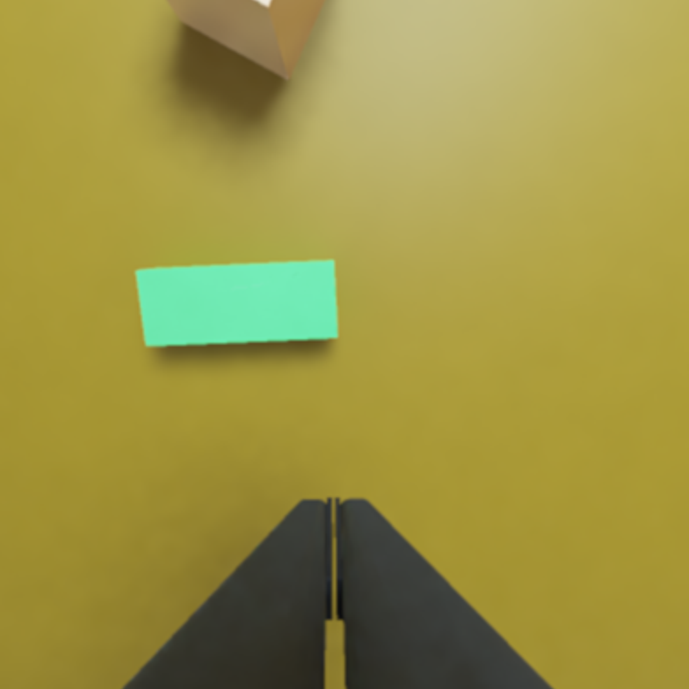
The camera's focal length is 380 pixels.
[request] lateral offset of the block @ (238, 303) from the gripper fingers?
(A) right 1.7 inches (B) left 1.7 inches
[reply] B
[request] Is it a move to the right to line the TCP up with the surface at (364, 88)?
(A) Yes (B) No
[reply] A
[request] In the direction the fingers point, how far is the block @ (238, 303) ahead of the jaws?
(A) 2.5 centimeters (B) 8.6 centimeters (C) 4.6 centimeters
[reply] B
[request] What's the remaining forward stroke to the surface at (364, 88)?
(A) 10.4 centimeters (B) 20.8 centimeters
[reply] A
